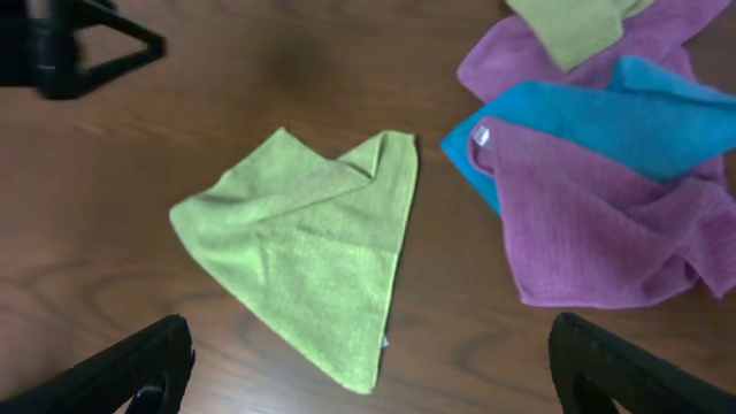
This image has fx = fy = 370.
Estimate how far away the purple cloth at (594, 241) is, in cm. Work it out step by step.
Real size ≈ 14.9 cm
Opposite edges: (576, 305), (617, 163)
Size in pixels = √((617 − 576)² + (305 − 163)²) = 148 px
Depth = focal length × real size / size in pixels = 370 × 14.9 / 148 = 37.2 cm
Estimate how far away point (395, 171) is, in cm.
44.6
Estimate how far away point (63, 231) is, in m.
0.486
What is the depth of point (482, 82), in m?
0.458
